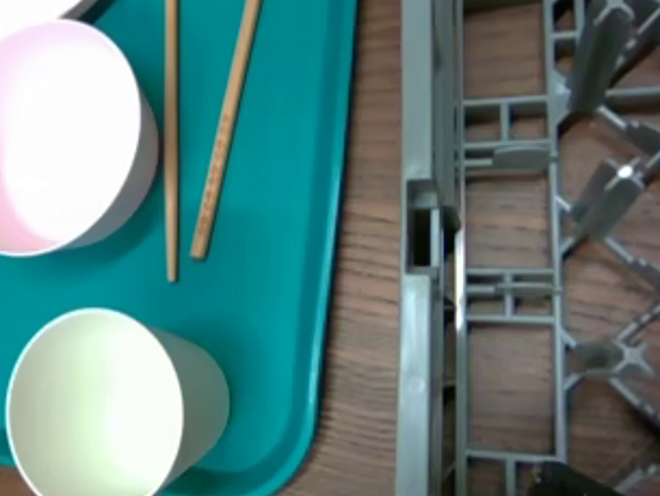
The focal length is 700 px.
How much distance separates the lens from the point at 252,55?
35.6cm

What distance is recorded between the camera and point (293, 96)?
1.138 feet

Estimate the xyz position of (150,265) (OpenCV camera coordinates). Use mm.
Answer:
(-91, 9, 348)

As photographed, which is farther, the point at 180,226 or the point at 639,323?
the point at 180,226

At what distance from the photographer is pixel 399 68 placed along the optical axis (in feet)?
1.112

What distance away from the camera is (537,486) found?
0.101 metres

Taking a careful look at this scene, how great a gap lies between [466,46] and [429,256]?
0.467 ft

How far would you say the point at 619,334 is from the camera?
298mm

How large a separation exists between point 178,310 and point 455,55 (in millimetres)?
171

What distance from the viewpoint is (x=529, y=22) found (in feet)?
1.086

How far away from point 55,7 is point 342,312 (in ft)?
0.788

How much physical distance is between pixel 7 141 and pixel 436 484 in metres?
0.278

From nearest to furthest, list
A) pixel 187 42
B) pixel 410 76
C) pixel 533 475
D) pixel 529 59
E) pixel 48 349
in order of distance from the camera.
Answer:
pixel 410 76 < pixel 48 349 < pixel 533 475 < pixel 529 59 < pixel 187 42

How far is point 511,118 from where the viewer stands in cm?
31.8

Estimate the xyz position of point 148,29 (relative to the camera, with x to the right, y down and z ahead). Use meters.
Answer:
(-0.099, -0.119, 0.370)

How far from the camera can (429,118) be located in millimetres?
229

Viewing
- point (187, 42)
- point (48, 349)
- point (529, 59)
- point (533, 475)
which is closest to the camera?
point (48, 349)

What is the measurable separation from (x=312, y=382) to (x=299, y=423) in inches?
0.76

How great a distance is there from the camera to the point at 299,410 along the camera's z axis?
316mm

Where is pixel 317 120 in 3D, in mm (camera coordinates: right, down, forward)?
(-8, -61, 343)

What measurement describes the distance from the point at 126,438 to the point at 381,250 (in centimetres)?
13.9

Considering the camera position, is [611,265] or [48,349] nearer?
[48,349]

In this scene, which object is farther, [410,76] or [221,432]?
[221,432]
